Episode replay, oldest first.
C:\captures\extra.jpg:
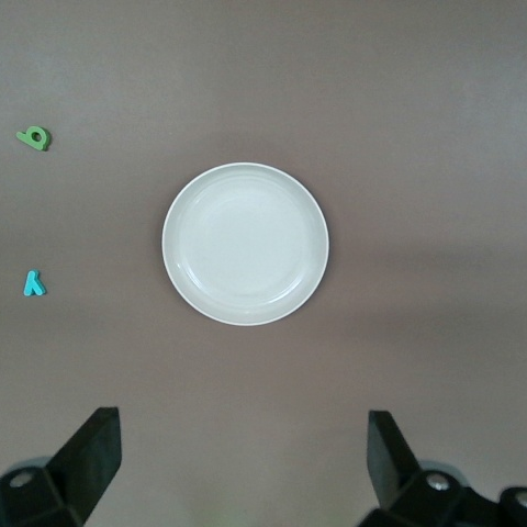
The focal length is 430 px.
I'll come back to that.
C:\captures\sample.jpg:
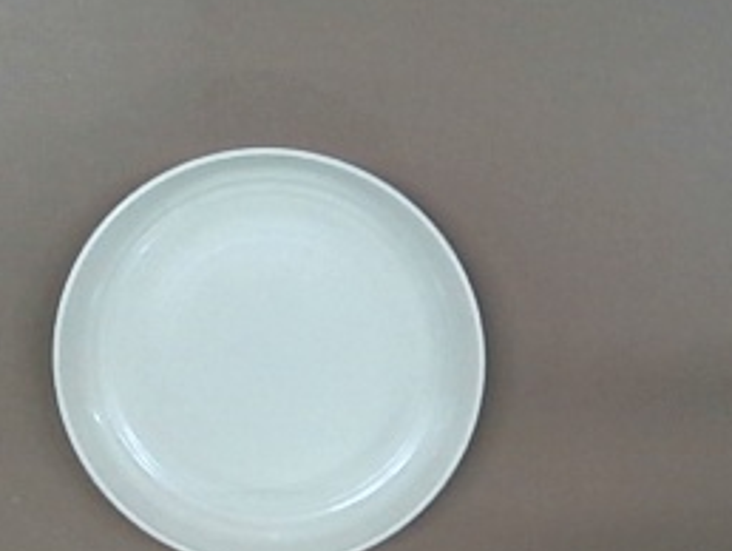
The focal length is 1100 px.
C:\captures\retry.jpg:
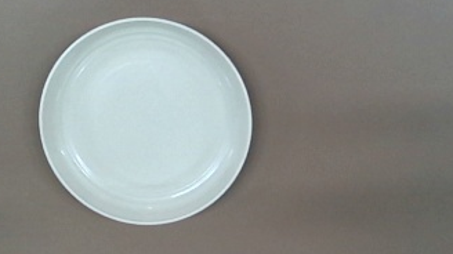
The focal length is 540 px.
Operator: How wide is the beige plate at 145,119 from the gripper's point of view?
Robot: Around 8 in
